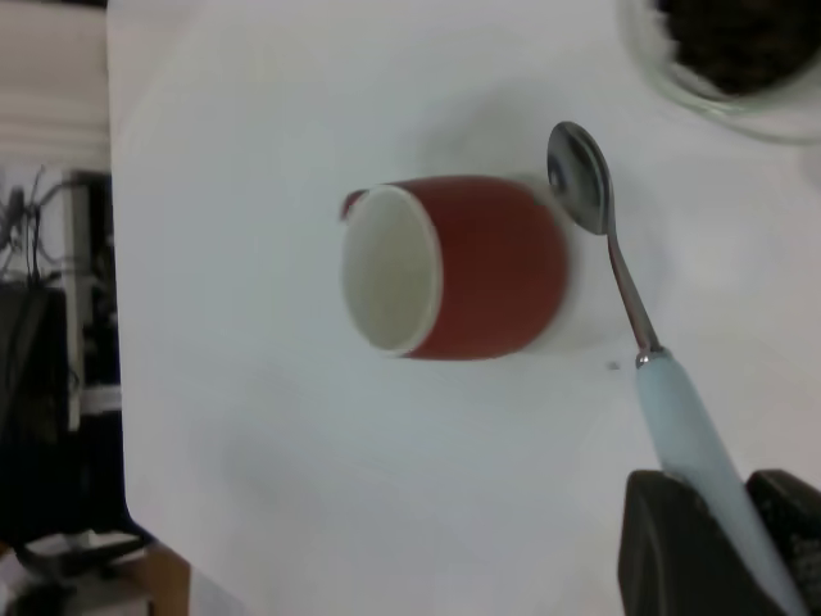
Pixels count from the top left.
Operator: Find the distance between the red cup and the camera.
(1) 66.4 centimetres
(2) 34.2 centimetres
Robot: 2
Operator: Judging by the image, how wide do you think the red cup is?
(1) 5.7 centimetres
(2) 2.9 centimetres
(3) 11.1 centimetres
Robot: 3
